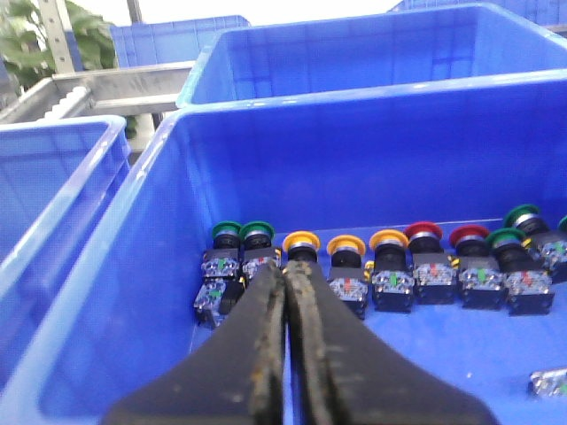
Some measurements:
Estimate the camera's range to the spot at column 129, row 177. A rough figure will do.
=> 327 millimetres
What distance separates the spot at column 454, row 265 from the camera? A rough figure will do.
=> 408 millimetres
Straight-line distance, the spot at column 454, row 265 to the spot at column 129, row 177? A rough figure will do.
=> 298 millimetres
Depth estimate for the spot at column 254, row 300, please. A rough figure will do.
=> 96 millimetres
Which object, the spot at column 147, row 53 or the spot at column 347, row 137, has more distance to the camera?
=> the spot at column 147, row 53
